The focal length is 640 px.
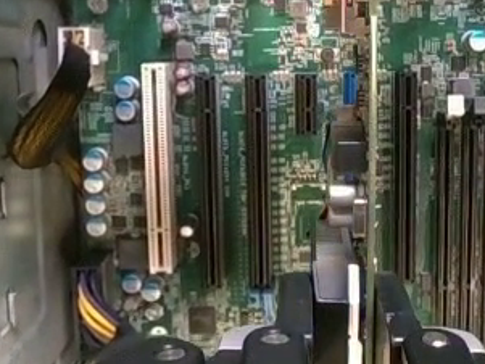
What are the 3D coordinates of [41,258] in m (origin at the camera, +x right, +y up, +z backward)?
(-0.076, -0.029, -0.252)

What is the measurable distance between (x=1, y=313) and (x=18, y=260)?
20mm

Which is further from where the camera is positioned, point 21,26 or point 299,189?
point 299,189

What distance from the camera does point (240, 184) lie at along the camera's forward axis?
0.270m

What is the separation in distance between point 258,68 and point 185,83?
0.031 metres

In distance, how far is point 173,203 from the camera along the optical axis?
26.7 centimetres

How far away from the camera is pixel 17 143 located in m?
0.205

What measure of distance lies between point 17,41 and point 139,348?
153mm

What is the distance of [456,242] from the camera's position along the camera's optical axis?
27.0 cm

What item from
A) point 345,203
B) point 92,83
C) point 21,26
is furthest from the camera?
point 92,83

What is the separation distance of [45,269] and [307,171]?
4.37 inches

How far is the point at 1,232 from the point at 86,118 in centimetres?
6.8

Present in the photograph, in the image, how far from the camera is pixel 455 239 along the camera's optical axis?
27.0 centimetres

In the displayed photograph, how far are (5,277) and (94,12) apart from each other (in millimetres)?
110

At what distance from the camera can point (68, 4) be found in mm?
261

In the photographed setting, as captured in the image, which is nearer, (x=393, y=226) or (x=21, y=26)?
(x=21, y=26)

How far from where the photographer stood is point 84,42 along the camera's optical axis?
240 millimetres

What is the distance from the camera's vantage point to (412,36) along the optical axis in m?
0.256

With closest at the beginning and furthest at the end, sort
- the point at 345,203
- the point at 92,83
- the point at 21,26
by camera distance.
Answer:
1. the point at 345,203
2. the point at 21,26
3. the point at 92,83

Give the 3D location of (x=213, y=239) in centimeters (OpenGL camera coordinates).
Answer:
(-1.2, -2.3, -26.8)

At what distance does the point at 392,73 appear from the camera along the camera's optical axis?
0.255 metres

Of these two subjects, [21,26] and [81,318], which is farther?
[81,318]

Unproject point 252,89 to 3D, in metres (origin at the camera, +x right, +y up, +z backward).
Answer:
(0.004, 0.038, -0.254)
